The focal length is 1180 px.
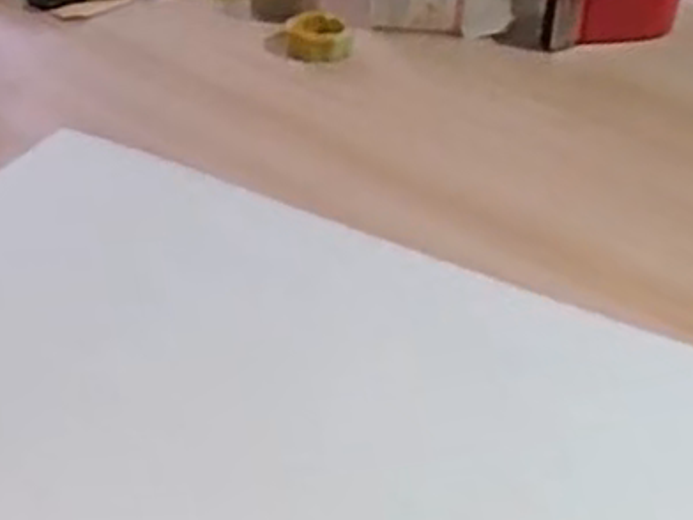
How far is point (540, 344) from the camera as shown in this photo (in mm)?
622

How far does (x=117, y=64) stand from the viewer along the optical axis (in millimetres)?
1132

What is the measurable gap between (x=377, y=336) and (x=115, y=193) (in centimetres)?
17.0

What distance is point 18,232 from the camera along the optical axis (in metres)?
0.622

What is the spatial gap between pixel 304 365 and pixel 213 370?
4.6 centimetres

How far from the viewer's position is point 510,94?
3.669 feet

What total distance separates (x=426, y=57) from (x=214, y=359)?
646 millimetres

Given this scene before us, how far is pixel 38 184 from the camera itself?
664mm

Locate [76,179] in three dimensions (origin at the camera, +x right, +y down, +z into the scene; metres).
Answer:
(-0.156, -0.047, 0.674)

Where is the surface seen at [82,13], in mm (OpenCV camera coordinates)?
(-273, -255, 1196)

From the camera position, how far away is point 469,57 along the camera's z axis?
3.876 ft

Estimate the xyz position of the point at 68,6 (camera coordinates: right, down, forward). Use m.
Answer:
(-0.288, -0.264, 1.198)

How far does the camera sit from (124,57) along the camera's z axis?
1.148 meters

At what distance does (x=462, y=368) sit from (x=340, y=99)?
0.543 m

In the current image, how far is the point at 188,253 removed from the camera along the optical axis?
0.622 meters

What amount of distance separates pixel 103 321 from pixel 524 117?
587 millimetres

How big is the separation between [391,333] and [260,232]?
9.0cm

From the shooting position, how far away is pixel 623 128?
1.092 m
